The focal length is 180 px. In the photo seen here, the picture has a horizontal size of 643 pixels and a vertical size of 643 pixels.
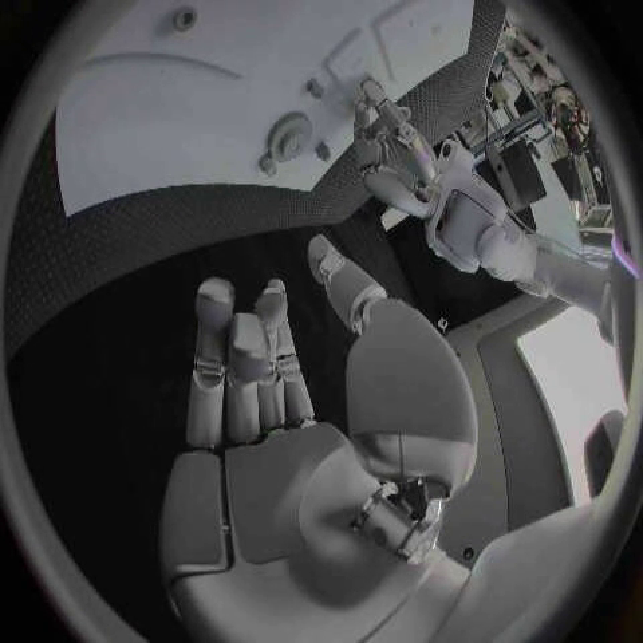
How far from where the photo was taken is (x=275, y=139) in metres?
0.166

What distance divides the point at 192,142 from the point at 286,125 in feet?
0.336

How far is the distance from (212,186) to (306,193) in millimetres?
226

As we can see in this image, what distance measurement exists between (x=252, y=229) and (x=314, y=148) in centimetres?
18.7

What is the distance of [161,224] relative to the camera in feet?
0.533

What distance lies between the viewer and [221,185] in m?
0.191

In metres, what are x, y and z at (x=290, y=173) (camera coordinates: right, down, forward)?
(-0.043, -0.194, 0.258)

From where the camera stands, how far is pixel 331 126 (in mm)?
205

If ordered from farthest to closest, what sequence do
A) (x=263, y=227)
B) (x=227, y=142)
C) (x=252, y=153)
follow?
(x=263, y=227), (x=252, y=153), (x=227, y=142)

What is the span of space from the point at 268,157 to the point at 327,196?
27.8cm

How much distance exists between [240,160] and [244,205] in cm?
9.2

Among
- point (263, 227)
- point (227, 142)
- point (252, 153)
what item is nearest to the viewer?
point (227, 142)

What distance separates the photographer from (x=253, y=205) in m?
0.280

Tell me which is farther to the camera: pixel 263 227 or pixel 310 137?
pixel 263 227

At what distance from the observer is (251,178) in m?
0.214

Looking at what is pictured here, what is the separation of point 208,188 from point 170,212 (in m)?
0.053

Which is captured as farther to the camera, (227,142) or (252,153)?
(252,153)

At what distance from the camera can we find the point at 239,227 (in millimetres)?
305

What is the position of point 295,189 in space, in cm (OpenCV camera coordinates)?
(-4.1, -20.7, 31.9)

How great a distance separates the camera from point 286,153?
182 mm

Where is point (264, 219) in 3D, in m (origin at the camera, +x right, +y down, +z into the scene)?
(-0.108, -0.171, 0.346)

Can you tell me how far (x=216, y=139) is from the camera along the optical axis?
5.07 inches
